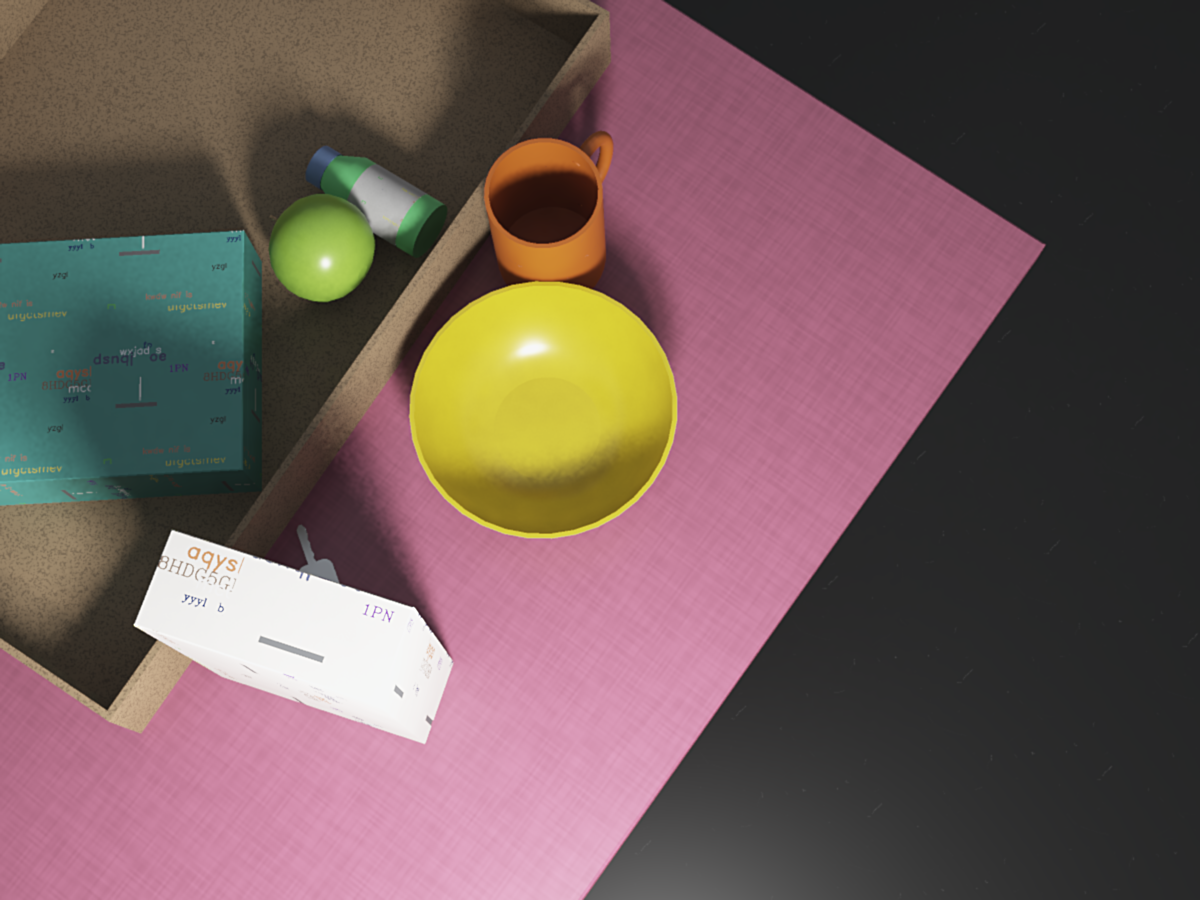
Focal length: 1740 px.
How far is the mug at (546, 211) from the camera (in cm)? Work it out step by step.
Actual span ≈ 9.7 cm
Endpoints: (544, 281), (550, 139)
Span in the image = √((550 - 544)² + (281 - 139)²) = 142 px
Depth = focal length × actual span / span in the image = 1740 × 9.7 / 142 = 118.9 cm
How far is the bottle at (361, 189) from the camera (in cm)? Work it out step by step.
Actual span ≈ 10.6 cm
Endpoints: (311, 160), (437, 235)
Span in the image = √((437 - 311)² + (235 - 160)²) = 147 px
Depth = focal length × actual span / span in the image = 1740 × 10.6 / 147 = 125.5 cm
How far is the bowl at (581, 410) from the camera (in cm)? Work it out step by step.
Actual span ≈ 18.3 cm
Endpoints: (410, 410), (676, 410)
Span in the image = 676 - 410 = 266 px
Depth = focal length × actual span / span in the image = 1740 × 18.3 / 266 = 119.7 cm
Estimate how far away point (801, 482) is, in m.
1.230
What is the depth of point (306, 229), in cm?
120.1
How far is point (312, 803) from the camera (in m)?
1.180
